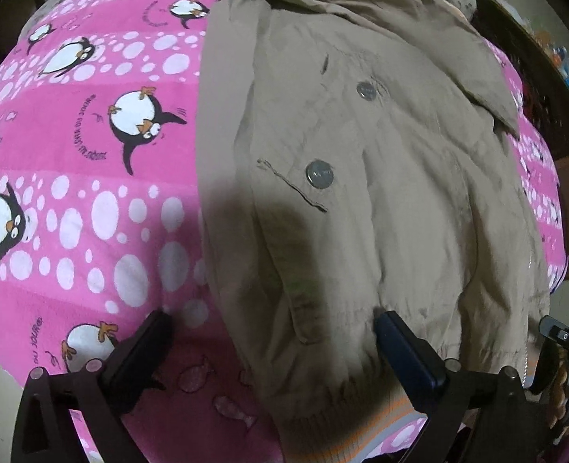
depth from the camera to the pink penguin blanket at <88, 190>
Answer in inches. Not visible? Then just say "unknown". 3.8
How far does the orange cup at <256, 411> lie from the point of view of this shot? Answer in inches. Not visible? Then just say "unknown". unknown
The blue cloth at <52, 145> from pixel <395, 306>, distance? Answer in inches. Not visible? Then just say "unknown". unknown
